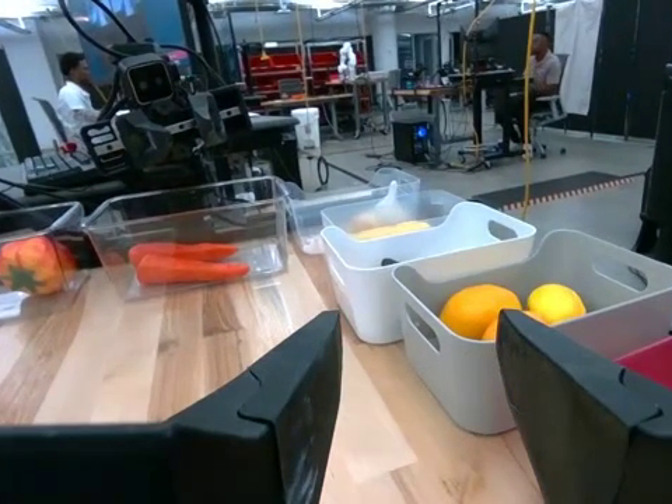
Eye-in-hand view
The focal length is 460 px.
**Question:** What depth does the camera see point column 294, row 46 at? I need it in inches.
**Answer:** 194.7 inches

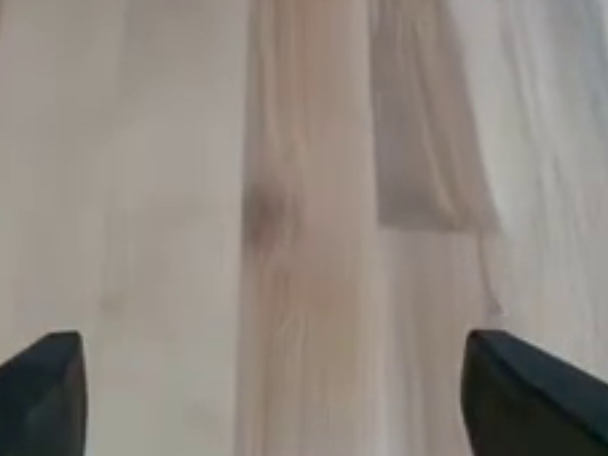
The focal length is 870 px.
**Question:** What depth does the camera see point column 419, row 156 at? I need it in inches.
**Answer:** 11.7 inches

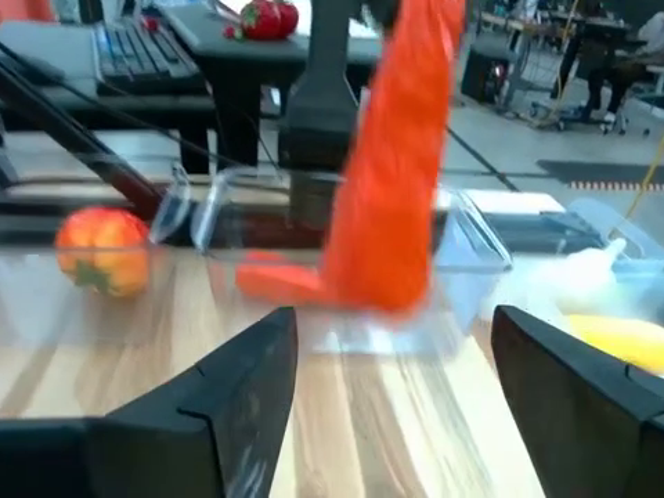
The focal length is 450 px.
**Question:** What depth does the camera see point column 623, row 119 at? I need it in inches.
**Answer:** 185.3 inches

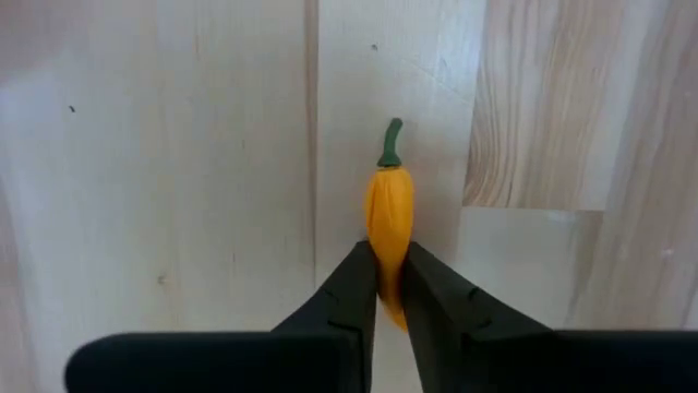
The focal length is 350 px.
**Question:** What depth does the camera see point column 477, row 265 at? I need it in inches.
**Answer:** 4.3 inches

